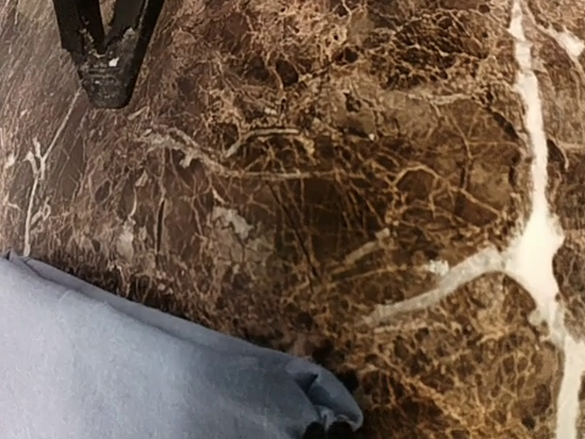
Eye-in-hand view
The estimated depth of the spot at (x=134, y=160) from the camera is 0.154 meters.
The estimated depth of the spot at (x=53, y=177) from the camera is 0.184 meters.
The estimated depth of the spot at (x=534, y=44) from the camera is 0.092 meters.
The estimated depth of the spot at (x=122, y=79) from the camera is 0.101 meters.
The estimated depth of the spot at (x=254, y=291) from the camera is 0.118 meters.
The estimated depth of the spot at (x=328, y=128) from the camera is 0.117 meters.
